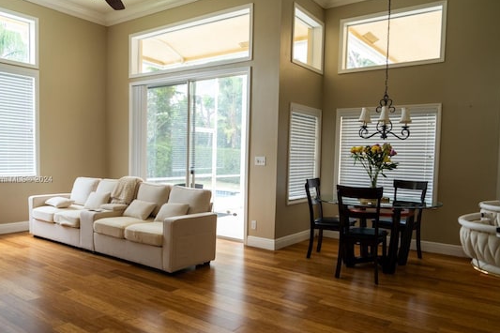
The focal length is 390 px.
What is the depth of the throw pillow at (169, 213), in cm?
444.5
